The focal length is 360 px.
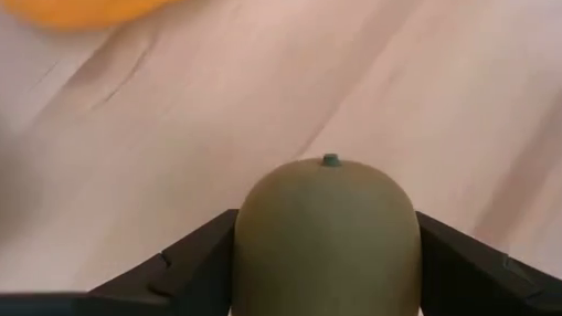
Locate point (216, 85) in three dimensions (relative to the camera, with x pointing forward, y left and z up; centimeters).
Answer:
(15.4, 2.7, 3.1)

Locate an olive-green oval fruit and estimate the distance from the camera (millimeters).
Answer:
[325, 254], 78 millimeters

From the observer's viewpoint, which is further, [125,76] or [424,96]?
[424,96]

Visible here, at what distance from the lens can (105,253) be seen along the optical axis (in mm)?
144

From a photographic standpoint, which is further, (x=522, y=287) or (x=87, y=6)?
(x=87, y=6)

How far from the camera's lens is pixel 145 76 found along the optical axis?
145 millimetres

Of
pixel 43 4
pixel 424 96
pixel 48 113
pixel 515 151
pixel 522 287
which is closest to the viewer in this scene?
pixel 522 287

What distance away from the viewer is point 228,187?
15.7 cm

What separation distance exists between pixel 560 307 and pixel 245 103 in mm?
129

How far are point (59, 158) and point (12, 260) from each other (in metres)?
0.04

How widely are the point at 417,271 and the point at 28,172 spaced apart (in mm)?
137

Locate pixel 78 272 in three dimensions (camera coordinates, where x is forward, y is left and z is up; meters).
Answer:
(0.141, 0.079, -0.045)

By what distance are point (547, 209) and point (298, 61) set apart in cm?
19.0

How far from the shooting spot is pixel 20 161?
133mm

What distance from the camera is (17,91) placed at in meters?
0.13

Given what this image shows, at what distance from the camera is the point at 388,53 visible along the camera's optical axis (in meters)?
0.18

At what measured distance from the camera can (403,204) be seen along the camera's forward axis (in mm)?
90

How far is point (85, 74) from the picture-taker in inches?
5.45
